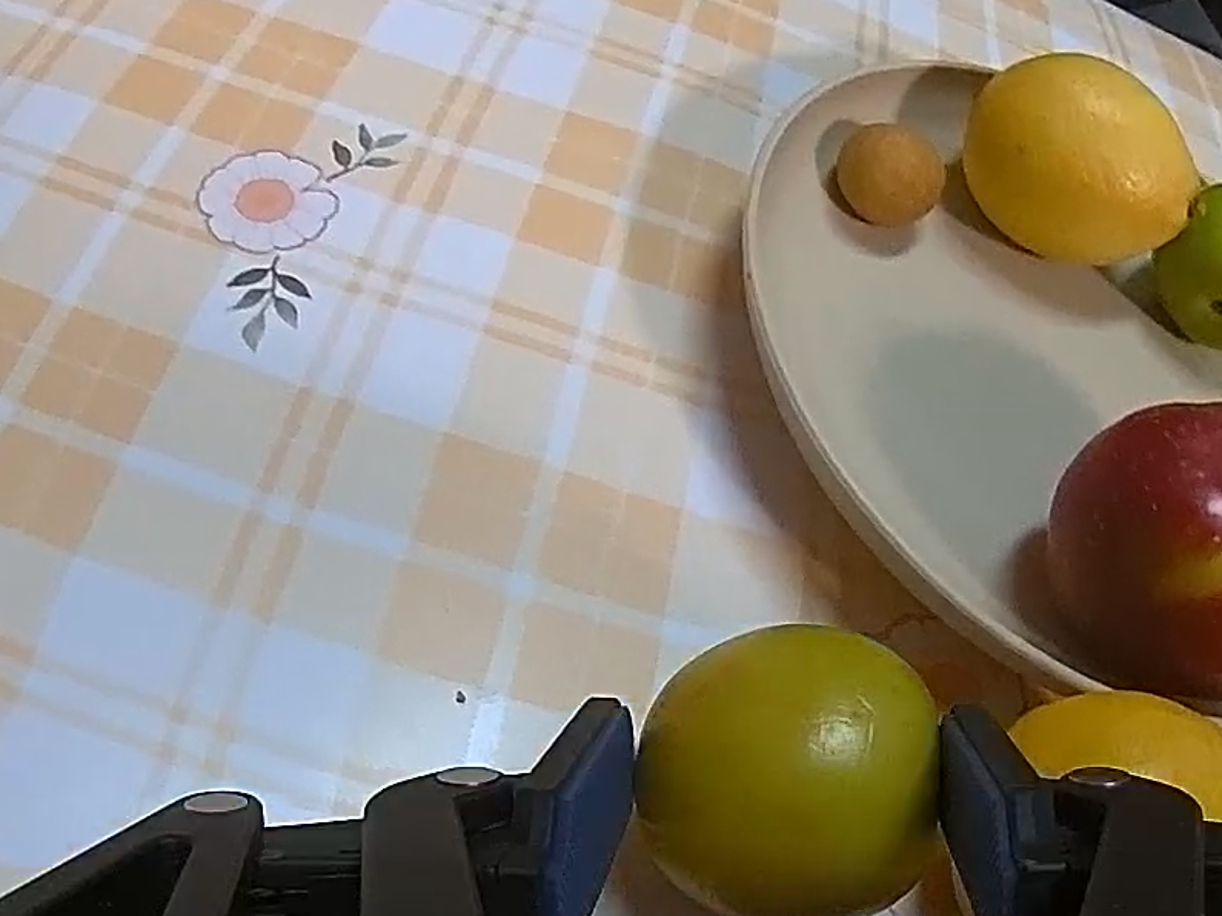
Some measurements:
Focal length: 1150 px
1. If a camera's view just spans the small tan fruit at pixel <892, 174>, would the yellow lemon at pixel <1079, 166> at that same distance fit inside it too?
No.
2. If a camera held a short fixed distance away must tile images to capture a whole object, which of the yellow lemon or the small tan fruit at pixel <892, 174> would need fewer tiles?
The small tan fruit.
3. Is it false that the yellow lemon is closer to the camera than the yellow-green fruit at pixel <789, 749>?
Yes.
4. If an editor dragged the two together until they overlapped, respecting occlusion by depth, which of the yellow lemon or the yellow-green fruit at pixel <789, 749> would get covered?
The yellow lemon.
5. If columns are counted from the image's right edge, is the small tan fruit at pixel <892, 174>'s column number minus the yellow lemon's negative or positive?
Positive.
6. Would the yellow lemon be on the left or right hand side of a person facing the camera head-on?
Left.
